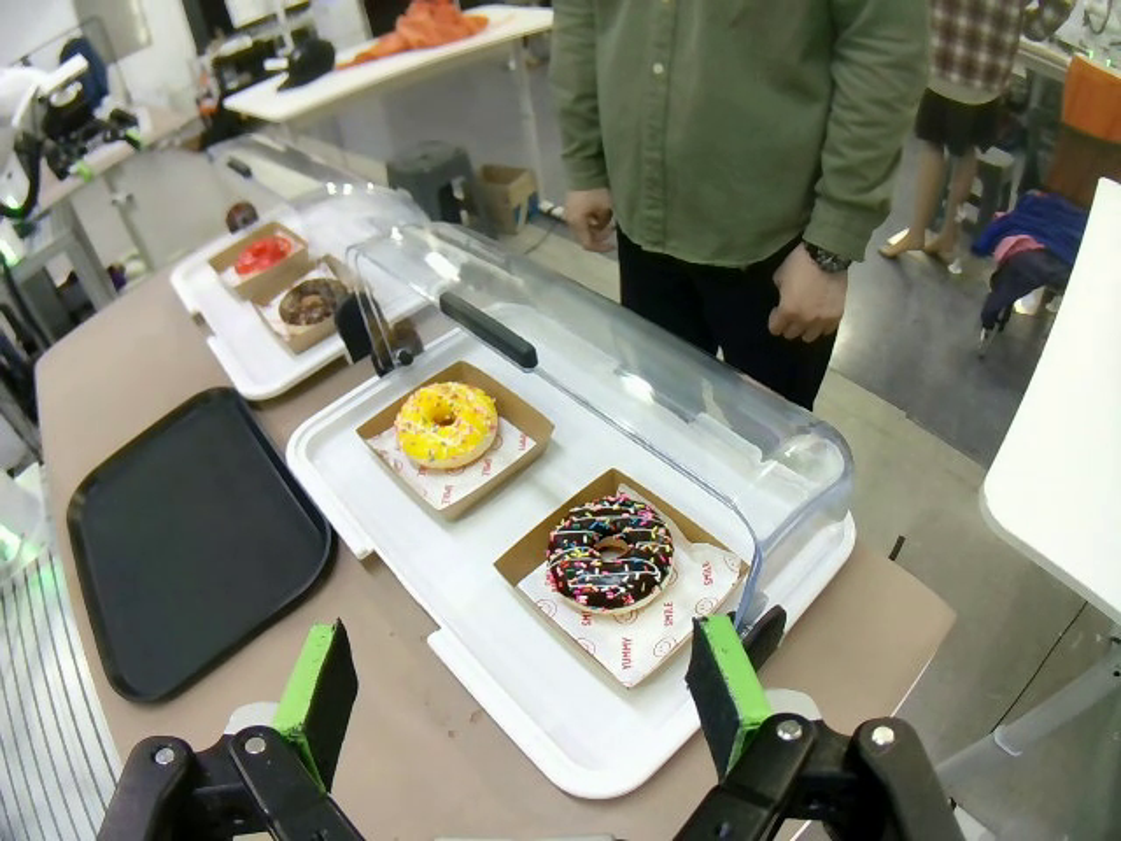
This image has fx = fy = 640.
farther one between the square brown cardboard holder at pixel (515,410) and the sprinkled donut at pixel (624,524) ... The square brown cardboard holder
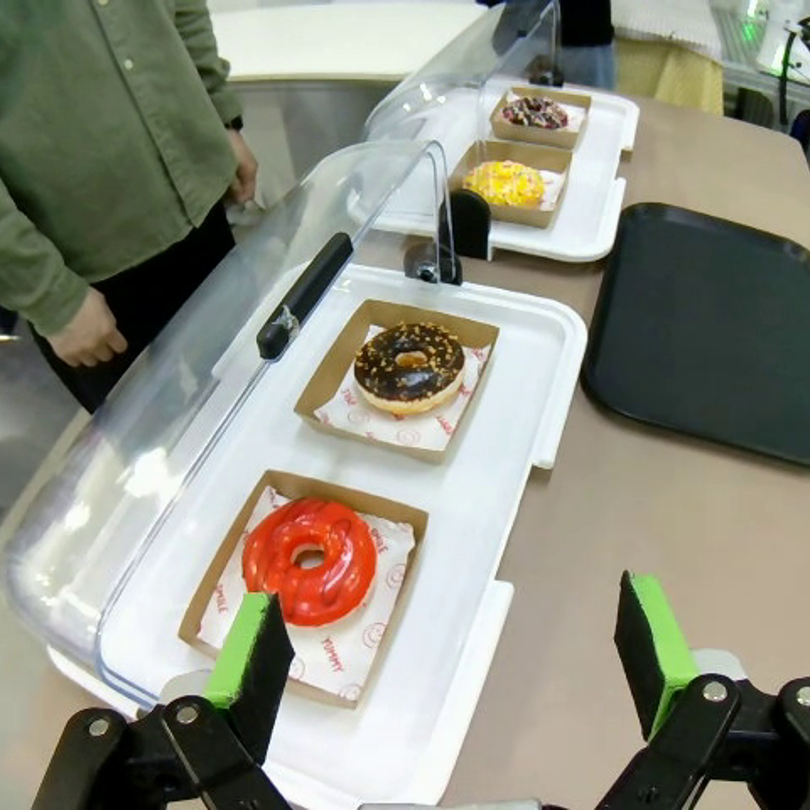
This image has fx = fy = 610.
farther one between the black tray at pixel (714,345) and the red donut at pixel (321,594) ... The black tray
